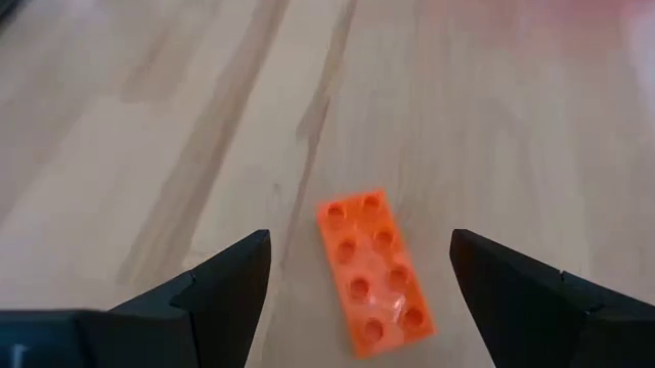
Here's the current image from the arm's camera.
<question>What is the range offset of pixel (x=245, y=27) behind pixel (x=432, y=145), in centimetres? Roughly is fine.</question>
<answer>5</answer>
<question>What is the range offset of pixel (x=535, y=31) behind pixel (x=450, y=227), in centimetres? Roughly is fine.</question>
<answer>7</answer>
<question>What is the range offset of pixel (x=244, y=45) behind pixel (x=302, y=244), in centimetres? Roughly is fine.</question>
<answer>6</answer>
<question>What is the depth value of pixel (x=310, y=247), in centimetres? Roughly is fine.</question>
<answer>16</answer>
